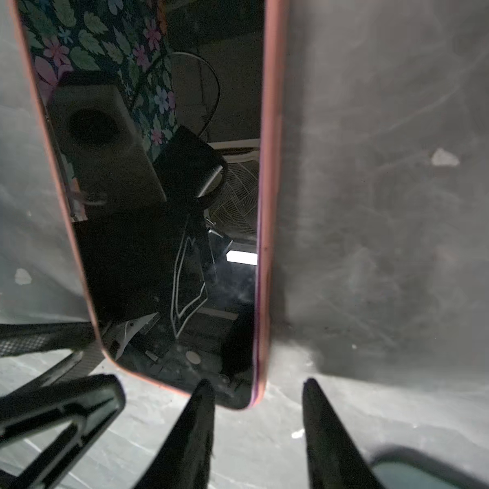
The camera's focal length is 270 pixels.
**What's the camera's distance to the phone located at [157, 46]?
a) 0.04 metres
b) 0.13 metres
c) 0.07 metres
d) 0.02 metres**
c) 0.07 metres

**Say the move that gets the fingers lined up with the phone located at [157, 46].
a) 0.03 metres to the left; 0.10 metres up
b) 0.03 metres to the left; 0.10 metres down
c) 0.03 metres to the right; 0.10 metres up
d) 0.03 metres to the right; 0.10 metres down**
a) 0.03 metres to the left; 0.10 metres up

